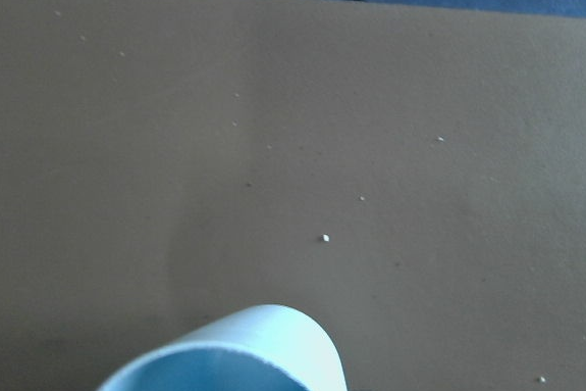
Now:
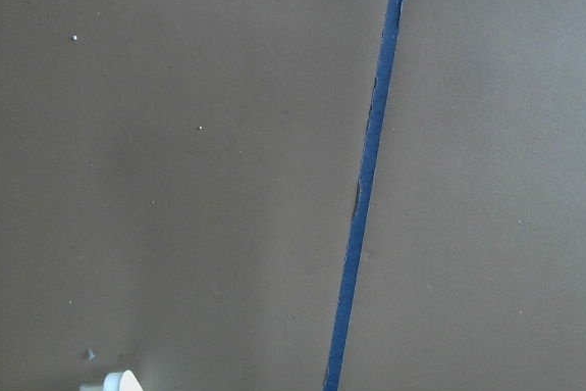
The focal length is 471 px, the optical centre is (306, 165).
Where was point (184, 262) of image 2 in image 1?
out of view
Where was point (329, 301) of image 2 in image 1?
out of view
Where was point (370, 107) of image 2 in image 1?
out of view
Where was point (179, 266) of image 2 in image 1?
out of view
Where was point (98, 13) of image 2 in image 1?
[362, 198]
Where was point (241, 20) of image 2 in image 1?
out of view
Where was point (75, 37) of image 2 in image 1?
[326, 236]
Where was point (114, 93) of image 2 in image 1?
[392, 324]
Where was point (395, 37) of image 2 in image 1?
out of view
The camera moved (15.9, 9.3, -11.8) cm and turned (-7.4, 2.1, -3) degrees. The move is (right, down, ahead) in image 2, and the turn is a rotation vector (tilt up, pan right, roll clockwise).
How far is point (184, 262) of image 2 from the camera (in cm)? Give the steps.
Same point in image 1: out of view, so can't triangulate
Depth: about 33.6 cm
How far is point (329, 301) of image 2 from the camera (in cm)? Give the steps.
Same point in image 1: out of view, so can't triangulate
Depth: about 33.5 cm
